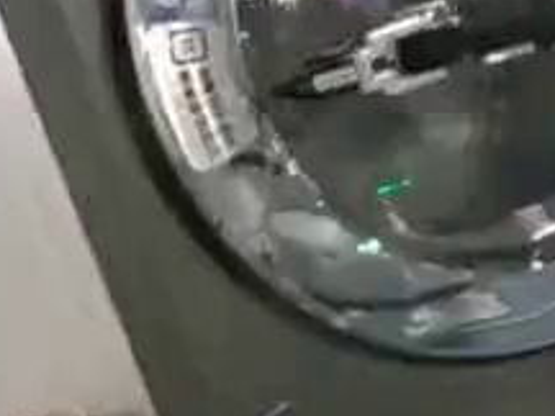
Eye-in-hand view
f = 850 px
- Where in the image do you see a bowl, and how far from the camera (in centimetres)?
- Not visible
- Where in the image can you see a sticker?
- <191, 104>
